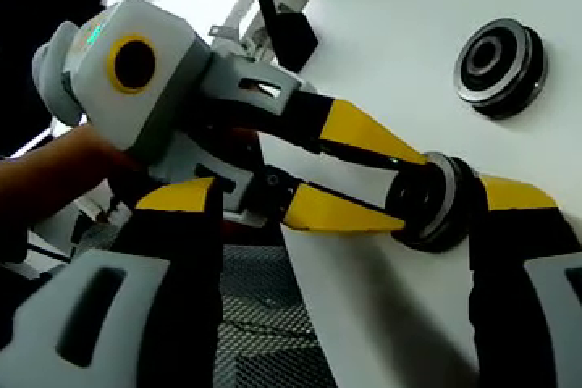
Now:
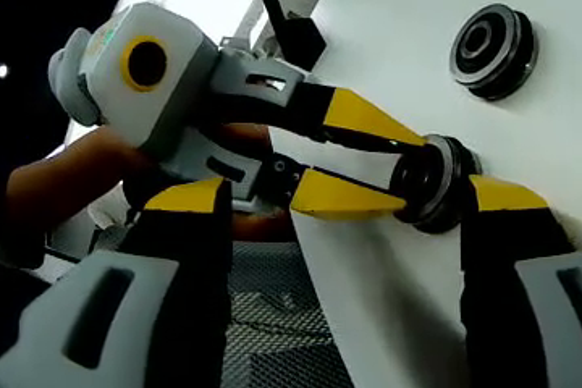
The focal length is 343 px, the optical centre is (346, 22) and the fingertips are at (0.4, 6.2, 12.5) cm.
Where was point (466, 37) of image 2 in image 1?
[473, 52]
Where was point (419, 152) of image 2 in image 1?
[419, 171]
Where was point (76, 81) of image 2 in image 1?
[60, 79]
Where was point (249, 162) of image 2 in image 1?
[240, 172]
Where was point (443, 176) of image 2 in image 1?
[444, 197]
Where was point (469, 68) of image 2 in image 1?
[476, 85]
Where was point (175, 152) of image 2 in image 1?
[163, 157]
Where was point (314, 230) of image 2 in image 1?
[303, 238]
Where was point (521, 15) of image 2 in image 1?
[532, 32]
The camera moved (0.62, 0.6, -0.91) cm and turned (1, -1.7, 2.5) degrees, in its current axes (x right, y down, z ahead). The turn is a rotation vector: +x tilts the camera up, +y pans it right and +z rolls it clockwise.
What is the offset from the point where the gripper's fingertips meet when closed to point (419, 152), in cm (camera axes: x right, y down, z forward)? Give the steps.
Same point in image 1: (419, 171)
Lens distortion: too large to triangulate
Estimated depth: about 13.6 cm
Right of the camera: about 3.1 cm
Down from the camera: about 5.5 cm
From the fingertips = (right, down, depth) - fingertips = (3.1, 5.5, 13.6) - (0.4, 6.2, 12.5) = (2.7, -0.7, 1.1) cm
Would the fingertips close on that exact spot? maybe
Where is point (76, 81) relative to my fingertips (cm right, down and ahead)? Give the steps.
Same point in image 1: (60, 79)
Lens distortion: too large to triangulate
Estimated depth: about 14.4 cm
Right of the camera: about -14.9 cm
Down from the camera: about 3.2 cm
From the fingertips = (right, down, depth) - fingertips = (-14.9, 3.2, 14.4) - (0.4, 6.2, 12.5) = (-15.3, -3.0, 1.9) cm
Would the fingertips close on that exact spot? no
